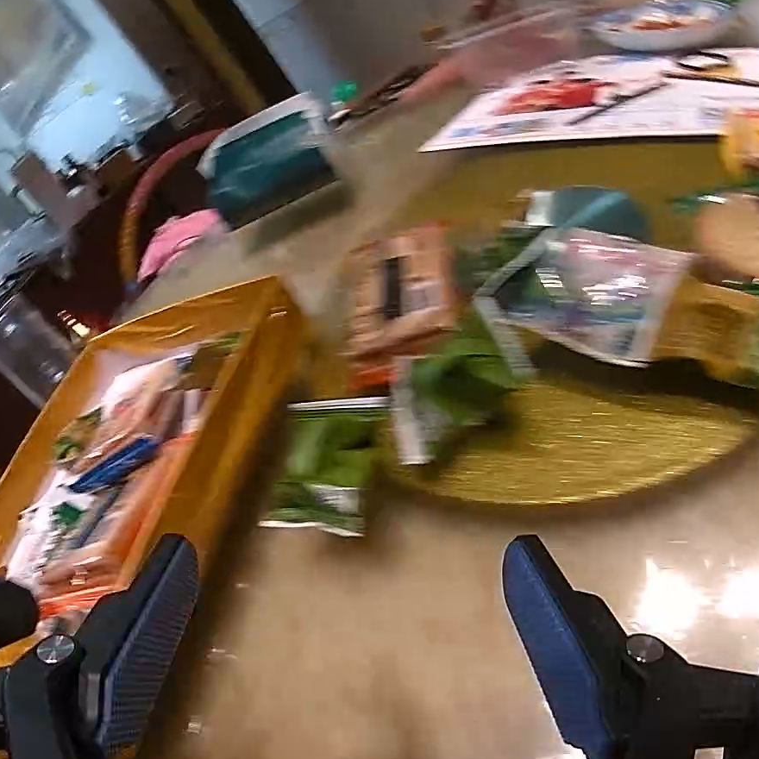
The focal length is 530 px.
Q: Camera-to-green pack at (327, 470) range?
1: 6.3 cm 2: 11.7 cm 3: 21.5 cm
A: 3: 21.5 cm
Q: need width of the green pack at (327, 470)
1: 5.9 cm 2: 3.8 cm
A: 2: 3.8 cm
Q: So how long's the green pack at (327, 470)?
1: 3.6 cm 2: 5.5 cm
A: 2: 5.5 cm
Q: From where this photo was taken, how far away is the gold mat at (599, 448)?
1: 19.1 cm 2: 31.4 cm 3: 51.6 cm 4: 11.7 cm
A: 1: 19.1 cm
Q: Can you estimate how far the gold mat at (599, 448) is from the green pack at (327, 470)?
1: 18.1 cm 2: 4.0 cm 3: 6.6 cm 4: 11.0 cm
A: 4: 11.0 cm
